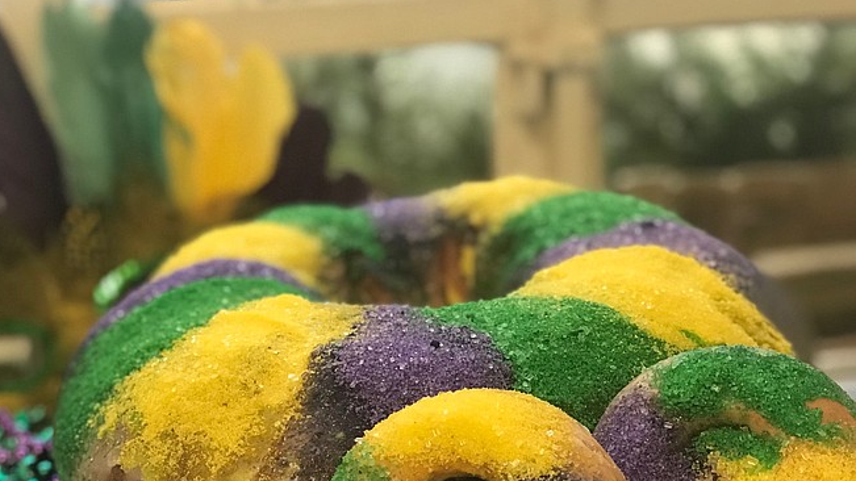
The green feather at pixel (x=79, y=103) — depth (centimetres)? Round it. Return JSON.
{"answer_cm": 108}
